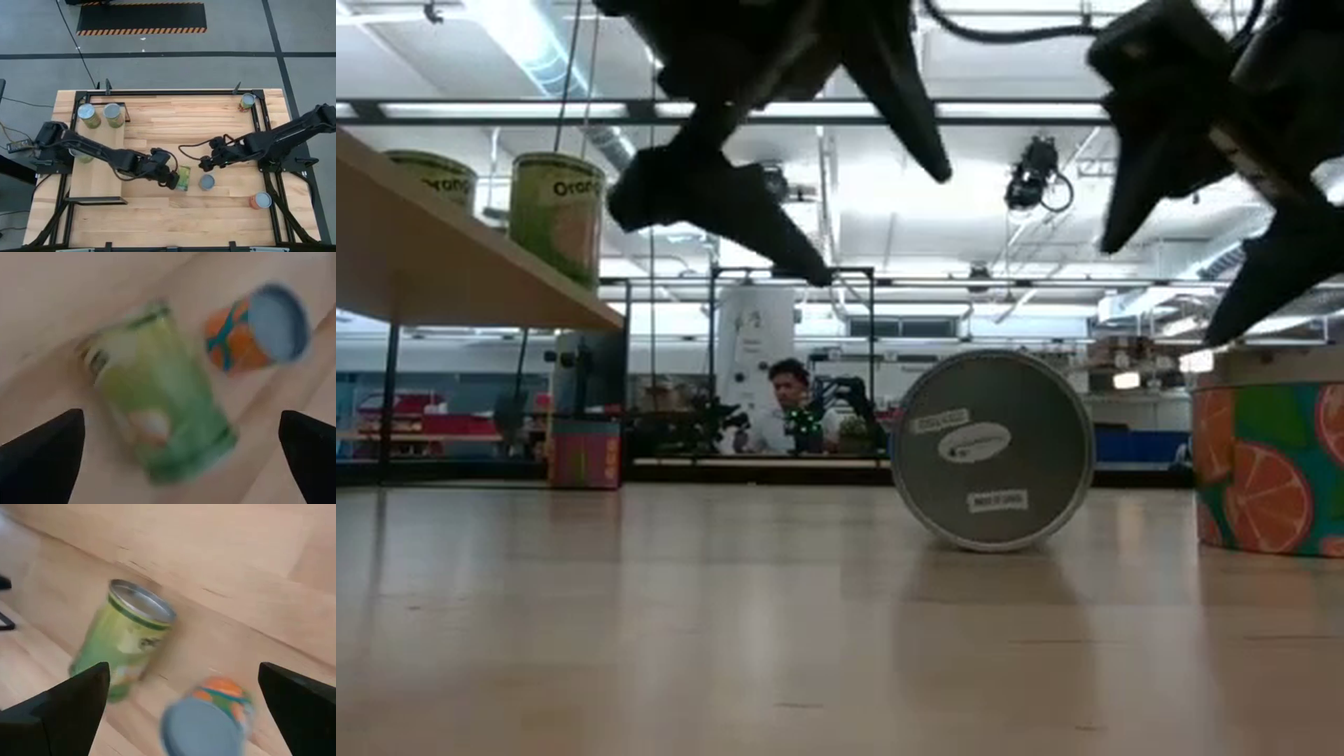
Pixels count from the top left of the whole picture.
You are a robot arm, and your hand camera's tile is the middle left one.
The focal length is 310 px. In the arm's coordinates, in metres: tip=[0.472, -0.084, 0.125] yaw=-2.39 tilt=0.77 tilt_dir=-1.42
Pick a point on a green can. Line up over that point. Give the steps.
Green can: pixel (162, 417)
Where the gripper would land: (86, 441)
Gap right in the picture ≈ 0.025 m
Gap up in the picture ≈ 0.011 m
Picture right, in the arm's axes = (cos(yaw), sin(yaw)) = (cos(-2.39), sin(-2.39)) = (-0.731, -0.683)
Picture up, in the arm's axes = (-sin(yaw), cos(yaw)) = (0.683, -0.731)
Move = gap right · picture right + gap up · picture up = 0.025 · (-0.731, -0.683) + 0.011 · (0.683, -0.731) = (-0.011, -0.025) m
Goal = tip + move = (0.472, -0.084) + (-0.011, -0.025) = (0.461, -0.109) m
Length of the move = √((-0.011)² + (-0.025)²) = 0.027 m
Lined up before moving (within 0.02 m)? 0.027 ≥ 0.02, so no
